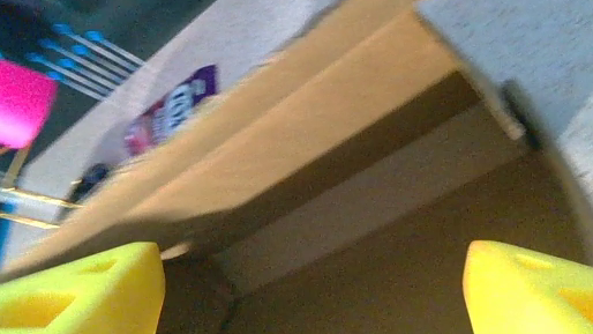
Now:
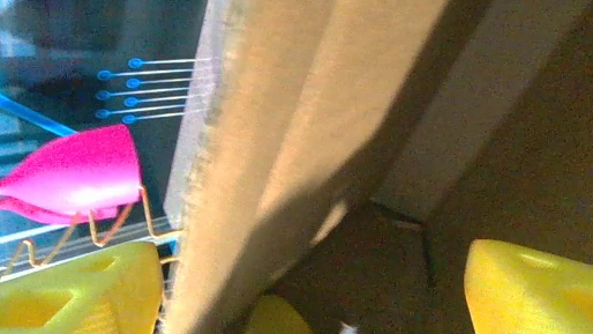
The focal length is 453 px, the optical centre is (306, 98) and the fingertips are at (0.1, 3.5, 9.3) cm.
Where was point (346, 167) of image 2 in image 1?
[208, 216]
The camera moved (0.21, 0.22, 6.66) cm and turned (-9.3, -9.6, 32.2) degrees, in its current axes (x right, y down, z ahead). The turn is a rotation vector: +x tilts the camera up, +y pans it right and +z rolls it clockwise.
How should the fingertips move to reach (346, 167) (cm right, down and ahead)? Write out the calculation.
Match in image 1: (208, 216)
Lens distortion: small, but there's too little parallax to triangulate reliably
Estimated depth ≈ 20.9 cm
Right of the camera = (x - centre x) × depth / focal length = (346 - 306) × 20.9 / 453 = 1.8 cm
Down from the camera = (y - centre y) × depth / focal length = (167 - 98) × 20.9 / 453 = 3.2 cm
From the fingertips = (right, down, depth) - fingertips = (1.8, 3.2, 20.9) - (0.1, 3.5, 9.3) = (1.7, -0.3, 11.6) cm
Between the fingers? no
